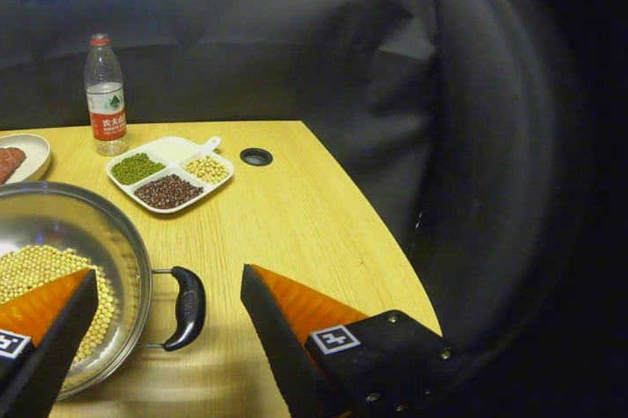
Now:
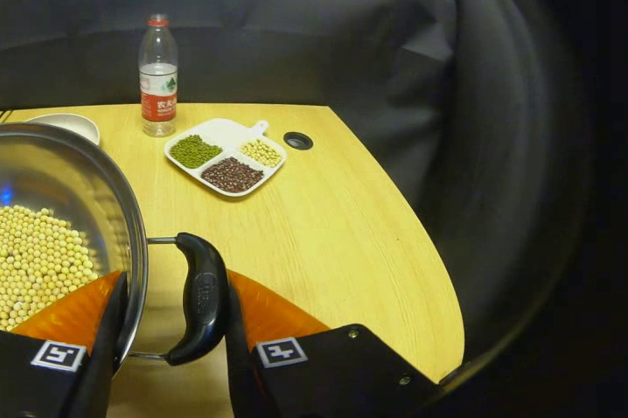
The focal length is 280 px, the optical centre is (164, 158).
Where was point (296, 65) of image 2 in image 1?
[259, 77]
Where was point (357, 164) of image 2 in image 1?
[322, 179]
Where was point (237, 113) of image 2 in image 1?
[195, 131]
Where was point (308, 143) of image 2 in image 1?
[267, 159]
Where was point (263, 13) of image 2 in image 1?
[218, 26]
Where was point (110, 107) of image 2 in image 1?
[72, 129]
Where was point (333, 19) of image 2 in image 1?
[296, 26]
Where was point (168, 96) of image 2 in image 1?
[113, 114]
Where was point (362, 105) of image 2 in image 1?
[338, 116]
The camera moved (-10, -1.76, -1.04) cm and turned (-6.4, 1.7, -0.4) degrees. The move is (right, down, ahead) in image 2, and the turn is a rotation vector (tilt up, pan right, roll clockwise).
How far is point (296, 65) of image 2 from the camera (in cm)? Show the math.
In image 1: (259, 77)
Lens distortion: too large to triangulate
Estimated depth ≈ 51.3 cm
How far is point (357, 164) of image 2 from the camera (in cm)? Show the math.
In image 1: (322, 179)
Lens distortion: too large to triangulate
Estimated depth ≈ 39.8 cm
